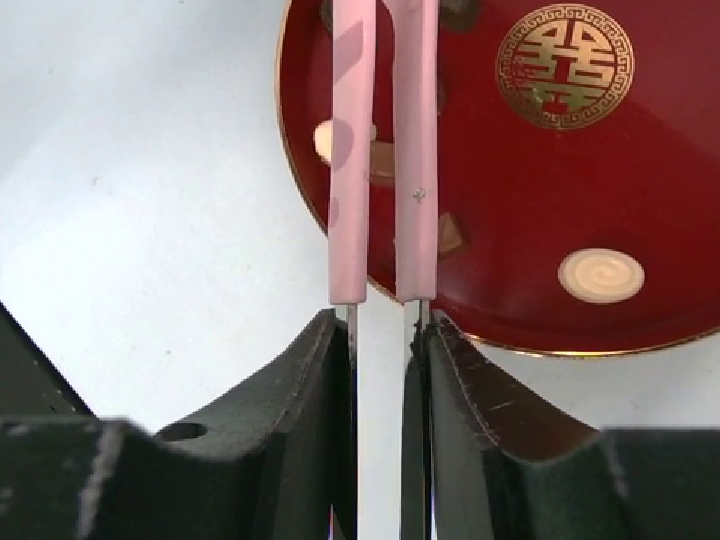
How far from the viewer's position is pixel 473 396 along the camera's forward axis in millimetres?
90

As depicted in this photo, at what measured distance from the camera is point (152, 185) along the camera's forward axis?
35.7cm

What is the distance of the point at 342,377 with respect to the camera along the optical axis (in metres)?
0.13

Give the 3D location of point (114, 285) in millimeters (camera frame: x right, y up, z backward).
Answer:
(-146, -9, -355)

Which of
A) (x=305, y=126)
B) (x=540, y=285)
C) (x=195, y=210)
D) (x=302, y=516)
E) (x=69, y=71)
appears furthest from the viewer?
(x=69, y=71)

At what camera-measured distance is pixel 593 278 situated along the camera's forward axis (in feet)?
0.89

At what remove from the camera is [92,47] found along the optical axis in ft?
1.25

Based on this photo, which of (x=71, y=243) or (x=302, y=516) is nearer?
(x=302, y=516)

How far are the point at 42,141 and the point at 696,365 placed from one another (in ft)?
1.32

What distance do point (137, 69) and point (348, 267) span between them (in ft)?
1.02

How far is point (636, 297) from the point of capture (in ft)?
0.91

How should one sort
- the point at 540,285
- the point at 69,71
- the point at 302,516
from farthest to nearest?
the point at 69,71 → the point at 540,285 → the point at 302,516

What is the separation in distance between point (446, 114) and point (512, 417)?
25.6 centimetres

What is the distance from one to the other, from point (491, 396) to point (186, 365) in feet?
0.91

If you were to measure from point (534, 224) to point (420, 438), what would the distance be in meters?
0.20

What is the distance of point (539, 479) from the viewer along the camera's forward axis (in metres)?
0.04

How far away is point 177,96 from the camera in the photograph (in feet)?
1.19

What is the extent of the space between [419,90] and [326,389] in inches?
2.70

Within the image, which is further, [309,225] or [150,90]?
[150,90]

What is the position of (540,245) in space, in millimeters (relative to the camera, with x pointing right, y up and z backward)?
(91, 13, -293)

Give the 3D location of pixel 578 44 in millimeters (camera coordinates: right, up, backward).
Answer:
(115, 119, -300)

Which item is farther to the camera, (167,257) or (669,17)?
(167,257)

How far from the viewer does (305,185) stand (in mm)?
305
